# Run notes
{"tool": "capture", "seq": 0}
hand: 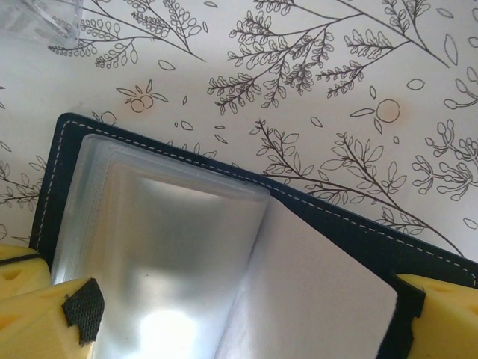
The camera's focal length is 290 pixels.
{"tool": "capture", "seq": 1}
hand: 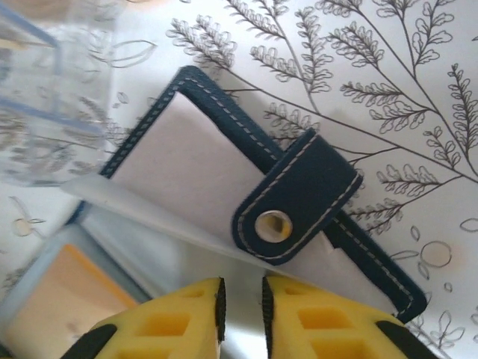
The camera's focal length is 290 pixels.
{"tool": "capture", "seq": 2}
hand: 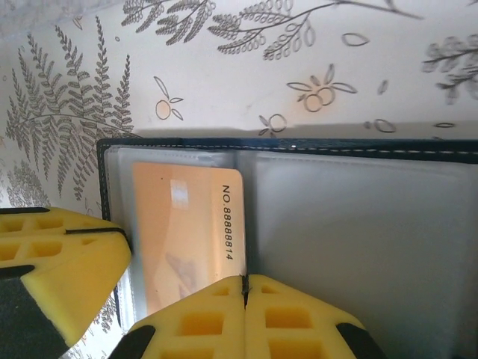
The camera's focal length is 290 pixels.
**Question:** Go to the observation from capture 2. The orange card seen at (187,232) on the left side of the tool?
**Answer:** Yes

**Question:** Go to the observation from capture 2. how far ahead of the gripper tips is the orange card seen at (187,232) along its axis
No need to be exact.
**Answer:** 2 centimeters

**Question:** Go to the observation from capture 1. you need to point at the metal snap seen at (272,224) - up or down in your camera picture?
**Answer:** Up

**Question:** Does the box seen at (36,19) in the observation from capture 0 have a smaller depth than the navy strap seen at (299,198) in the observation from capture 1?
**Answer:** No

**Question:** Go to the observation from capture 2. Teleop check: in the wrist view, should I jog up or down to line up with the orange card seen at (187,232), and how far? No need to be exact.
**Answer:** 1 centimeter up

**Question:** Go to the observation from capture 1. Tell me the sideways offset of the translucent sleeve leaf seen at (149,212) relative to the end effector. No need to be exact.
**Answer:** 3 centimeters to the left

